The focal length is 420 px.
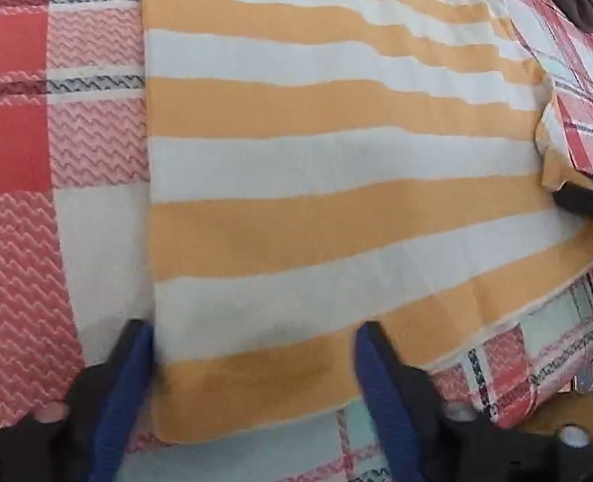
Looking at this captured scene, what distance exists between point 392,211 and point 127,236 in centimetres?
10.5

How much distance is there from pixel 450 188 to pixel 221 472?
6.23 inches

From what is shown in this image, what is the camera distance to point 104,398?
0.078 meters

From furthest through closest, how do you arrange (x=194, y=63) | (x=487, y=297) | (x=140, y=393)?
(x=487, y=297), (x=194, y=63), (x=140, y=393)

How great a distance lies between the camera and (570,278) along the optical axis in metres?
0.226

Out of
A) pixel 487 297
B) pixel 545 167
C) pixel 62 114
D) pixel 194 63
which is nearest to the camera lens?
pixel 62 114

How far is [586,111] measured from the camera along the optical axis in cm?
35.6

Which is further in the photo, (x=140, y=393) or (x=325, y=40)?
(x=325, y=40)

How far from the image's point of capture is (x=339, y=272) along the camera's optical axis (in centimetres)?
15.1

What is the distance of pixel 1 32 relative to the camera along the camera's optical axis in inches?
4.73

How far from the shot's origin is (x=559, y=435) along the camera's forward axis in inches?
2.69

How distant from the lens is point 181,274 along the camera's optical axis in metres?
0.126

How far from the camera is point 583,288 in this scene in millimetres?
239

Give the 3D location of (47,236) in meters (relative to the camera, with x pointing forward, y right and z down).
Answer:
(0.112, -0.075, -0.001)

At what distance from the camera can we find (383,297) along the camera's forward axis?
157 millimetres

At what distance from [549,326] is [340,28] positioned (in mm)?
199

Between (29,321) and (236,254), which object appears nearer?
(29,321)

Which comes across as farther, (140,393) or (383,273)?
(383,273)

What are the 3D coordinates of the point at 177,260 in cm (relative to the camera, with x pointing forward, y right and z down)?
(12.7, -3.7, 0.6)

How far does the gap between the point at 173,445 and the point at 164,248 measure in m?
0.061

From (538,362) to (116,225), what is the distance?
0.214 metres

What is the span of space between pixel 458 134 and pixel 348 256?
11.0 cm

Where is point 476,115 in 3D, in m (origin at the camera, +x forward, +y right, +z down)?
(0.230, 0.110, -0.074)
